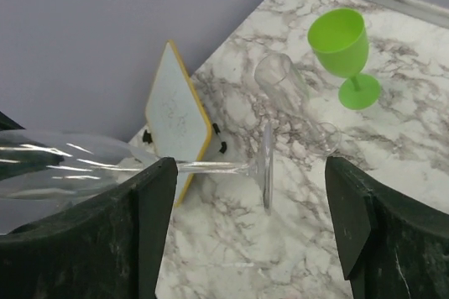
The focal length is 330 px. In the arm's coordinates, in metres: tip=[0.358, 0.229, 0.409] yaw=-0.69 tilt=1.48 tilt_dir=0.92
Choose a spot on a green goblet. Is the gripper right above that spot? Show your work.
Green goblet: at (336, 36)
Spot straight below the gripper: (377, 279)
Gap right in the picture ≈ 0.022 m (measured parallel to the ground, though from here the point appears left of the landing spot)
Gap up in the picture ≈ 0.315 m
Picture right, in the arm's axes = (cos(yaw), sin(yaw)) = (cos(-0.69), sin(-0.69)) = (0.771, -0.637)
Picture up, in the arm's axes = (-sin(yaw), cos(yaw)) = (0.637, 0.771)
Move = gap right · picture right + gap up · picture up = 0.022 · (0.771, -0.637) + 0.315 · (0.637, 0.771) = (0.218, 0.229) m
New position = tip + move = (0.358, 0.229) + (0.218, 0.229) = (0.576, 0.458) m
Distance to move = √(0.218² + 0.229²) = 0.316 m
Lined up (within 0.02 m)? 0.316 ≥ 0.02, so no
